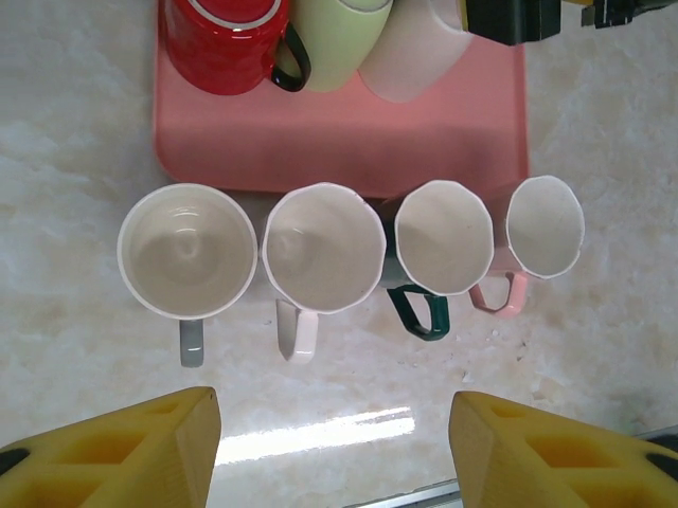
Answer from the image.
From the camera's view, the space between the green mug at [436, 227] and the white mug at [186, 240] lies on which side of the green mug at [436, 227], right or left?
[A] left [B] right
[A] left
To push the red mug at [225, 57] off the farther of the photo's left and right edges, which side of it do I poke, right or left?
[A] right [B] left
[B] left
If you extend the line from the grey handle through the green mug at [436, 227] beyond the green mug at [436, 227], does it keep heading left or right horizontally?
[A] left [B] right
[B] right
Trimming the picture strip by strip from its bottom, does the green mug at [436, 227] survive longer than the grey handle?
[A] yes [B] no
[A] yes
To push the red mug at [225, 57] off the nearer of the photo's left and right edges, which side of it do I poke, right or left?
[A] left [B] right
[B] right
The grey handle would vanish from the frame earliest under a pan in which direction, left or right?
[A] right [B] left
[A] right
